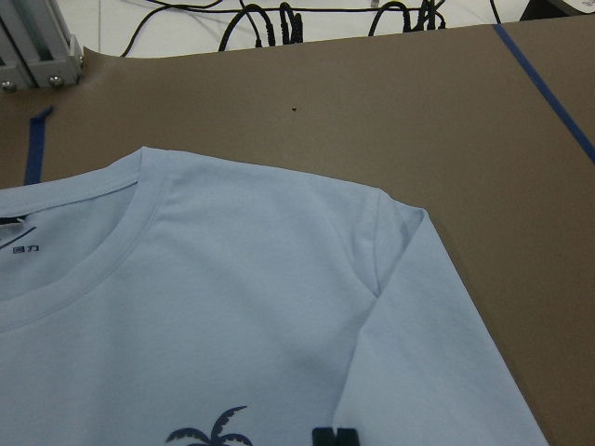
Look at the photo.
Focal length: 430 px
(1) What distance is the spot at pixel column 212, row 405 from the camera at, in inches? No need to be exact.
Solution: 9 inches
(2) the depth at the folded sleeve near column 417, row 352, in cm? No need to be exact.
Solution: 24 centimeters
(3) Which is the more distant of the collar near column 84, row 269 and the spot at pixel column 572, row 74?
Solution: the spot at pixel column 572, row 74
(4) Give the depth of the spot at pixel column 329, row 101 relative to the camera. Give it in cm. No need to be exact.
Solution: 34 centimeters
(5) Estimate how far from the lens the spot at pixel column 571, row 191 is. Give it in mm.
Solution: 308 millimeters
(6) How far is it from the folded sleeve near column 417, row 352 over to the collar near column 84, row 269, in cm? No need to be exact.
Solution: 20 centimeters
